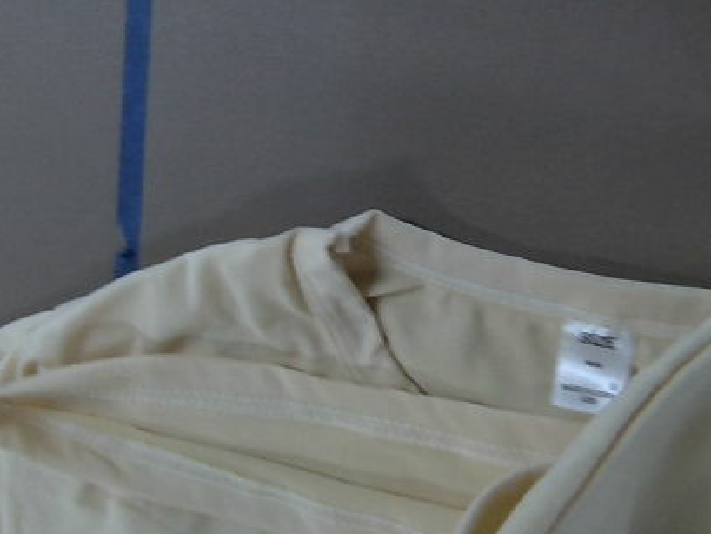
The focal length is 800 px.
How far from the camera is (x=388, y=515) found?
10.55 inches

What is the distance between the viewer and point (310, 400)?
27.4cm

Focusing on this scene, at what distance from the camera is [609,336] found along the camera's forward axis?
23.8 centimetres

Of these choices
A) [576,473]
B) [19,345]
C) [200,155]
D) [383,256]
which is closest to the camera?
[576,473]

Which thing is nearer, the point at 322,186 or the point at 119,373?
the point at 322,186

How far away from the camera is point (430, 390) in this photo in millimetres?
261

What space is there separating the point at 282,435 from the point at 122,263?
0.086m

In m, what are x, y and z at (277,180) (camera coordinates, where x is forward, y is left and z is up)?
(0.269, 0.026, 0.029)

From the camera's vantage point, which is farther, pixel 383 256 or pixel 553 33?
pixel 383 256

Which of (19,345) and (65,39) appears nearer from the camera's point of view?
(65,39)

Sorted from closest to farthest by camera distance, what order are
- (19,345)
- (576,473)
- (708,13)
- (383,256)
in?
(576,473)
(708,13)
(383,256)
(19,345)

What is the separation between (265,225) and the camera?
10.79 inches

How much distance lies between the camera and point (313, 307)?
0.267 m

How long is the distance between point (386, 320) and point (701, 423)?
0.100 m

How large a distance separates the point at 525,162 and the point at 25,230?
19.0cm

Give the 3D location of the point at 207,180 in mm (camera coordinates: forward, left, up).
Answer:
(277, 51, 30)

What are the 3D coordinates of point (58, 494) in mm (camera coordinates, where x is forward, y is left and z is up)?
(311, 114, -87)

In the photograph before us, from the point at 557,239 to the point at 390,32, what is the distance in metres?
0.082

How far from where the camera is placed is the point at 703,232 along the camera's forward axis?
0.745 feet

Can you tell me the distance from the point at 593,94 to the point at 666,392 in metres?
0.088

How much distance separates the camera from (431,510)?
264 mm

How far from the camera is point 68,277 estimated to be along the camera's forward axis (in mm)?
304

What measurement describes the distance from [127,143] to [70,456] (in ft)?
0.393
